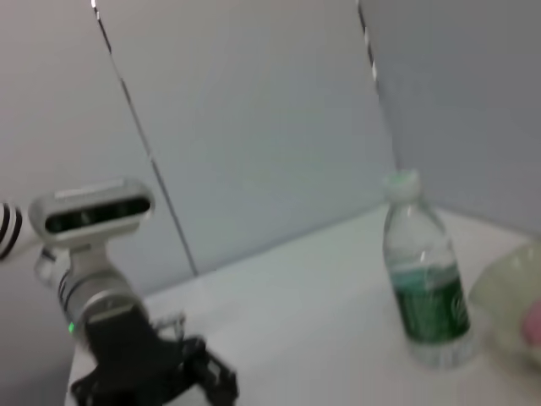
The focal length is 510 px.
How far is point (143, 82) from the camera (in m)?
0.785
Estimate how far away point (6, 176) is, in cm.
76.1
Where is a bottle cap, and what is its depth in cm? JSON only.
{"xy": [402, 188], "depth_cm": 41.9}
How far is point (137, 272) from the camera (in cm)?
84.3
